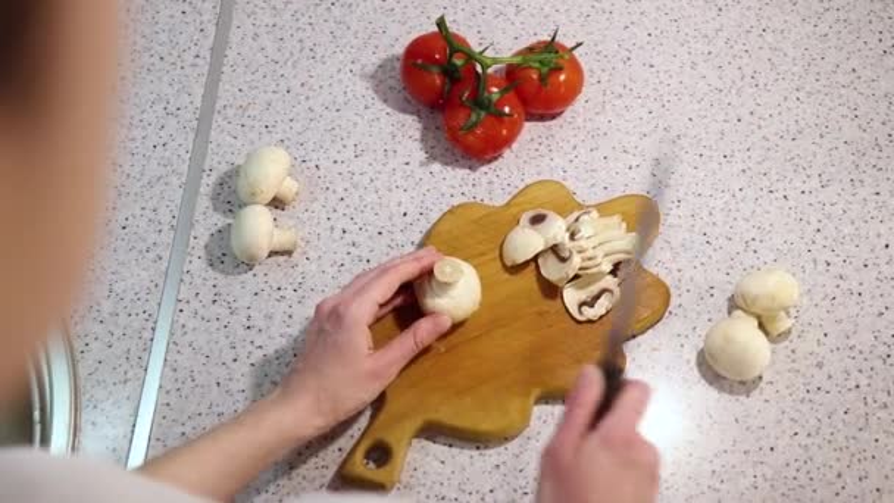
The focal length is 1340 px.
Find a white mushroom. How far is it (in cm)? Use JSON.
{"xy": [768, 297], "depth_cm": 100.9}
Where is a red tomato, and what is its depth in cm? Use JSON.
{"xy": [488, 127], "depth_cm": 107.7}
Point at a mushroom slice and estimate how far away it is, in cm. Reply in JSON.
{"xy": [590, 296], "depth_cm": 102.3}
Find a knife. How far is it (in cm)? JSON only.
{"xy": [628, 299], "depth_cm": 95.9}
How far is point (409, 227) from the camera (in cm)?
109.2
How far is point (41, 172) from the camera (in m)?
0.607
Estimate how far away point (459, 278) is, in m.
1.003
